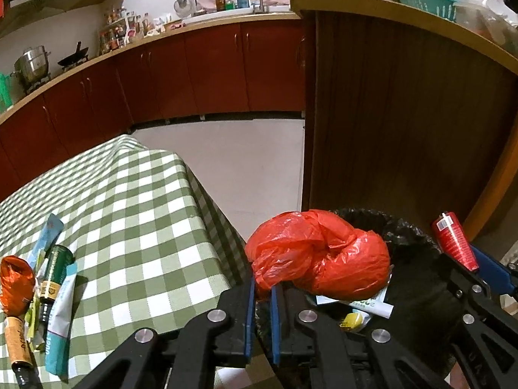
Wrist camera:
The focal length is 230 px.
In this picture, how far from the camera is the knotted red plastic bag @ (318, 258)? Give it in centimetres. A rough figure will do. 11 centimetres
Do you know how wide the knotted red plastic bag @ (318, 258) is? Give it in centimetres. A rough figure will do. 5 centimetres
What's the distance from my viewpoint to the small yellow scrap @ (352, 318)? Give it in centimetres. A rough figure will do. 23 centimetres
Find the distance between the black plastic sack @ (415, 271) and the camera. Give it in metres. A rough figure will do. 0.24 metres
